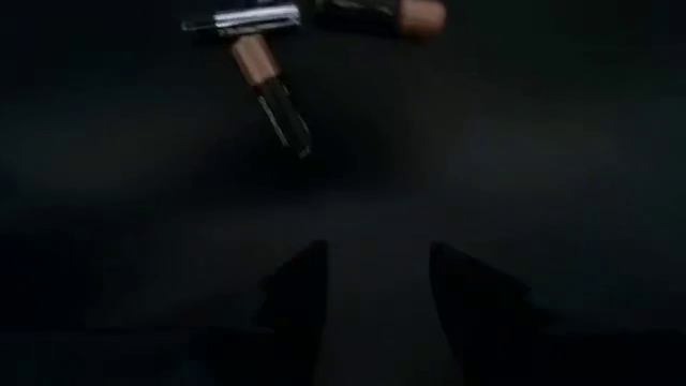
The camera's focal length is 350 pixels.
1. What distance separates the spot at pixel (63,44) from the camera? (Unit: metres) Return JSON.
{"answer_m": 0.133}
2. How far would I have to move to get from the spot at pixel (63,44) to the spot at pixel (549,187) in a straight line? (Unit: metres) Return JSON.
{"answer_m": 0.228}
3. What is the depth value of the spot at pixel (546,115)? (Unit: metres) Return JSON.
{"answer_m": 0.171}
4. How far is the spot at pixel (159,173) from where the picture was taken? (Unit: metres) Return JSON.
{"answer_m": 0.151}
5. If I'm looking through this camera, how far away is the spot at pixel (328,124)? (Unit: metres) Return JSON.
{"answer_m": 0.156}
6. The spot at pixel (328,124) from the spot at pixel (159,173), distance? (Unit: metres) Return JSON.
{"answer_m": 0.077}
